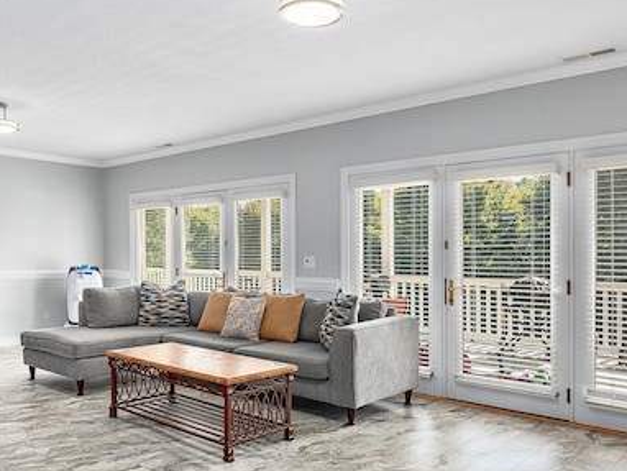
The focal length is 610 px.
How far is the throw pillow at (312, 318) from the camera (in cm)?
512.5
